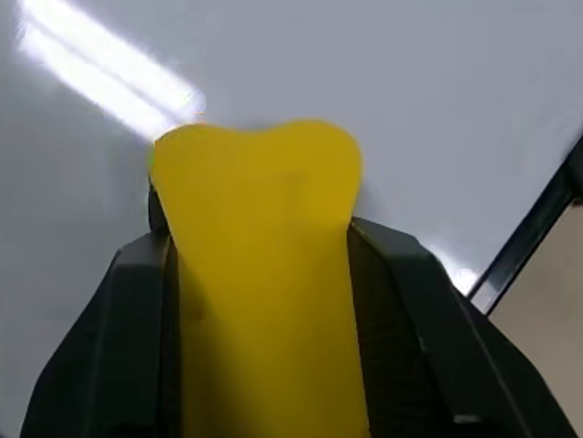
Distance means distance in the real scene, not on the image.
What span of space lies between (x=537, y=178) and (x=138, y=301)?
0.250 ft

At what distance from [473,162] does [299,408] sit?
0.055m

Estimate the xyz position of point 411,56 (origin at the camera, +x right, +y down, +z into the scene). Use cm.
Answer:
(2.2, -3.0, 11.9)

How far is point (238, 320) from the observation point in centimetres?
9.0

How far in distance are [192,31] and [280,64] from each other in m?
0.018

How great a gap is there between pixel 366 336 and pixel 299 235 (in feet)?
0.058

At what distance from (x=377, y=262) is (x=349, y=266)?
0.038ft

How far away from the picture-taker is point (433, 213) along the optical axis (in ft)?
0.377

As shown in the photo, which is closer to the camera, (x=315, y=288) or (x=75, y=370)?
(x=75, y=370)

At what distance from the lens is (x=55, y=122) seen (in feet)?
0.372

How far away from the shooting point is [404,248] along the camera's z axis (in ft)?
0.287

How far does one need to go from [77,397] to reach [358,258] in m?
0.044

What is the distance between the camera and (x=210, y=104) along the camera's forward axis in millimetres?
117

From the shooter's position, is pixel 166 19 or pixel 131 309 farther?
pixel 166 19

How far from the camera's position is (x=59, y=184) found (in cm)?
11.2

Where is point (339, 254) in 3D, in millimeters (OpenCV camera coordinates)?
(7, 5, 96)

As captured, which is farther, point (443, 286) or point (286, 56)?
point (286, 56)

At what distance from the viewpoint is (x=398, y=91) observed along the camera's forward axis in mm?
118

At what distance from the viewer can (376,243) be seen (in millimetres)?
89

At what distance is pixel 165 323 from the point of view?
2.88 inches

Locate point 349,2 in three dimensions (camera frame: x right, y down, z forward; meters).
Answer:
(0.011, -0.041, 0.120)
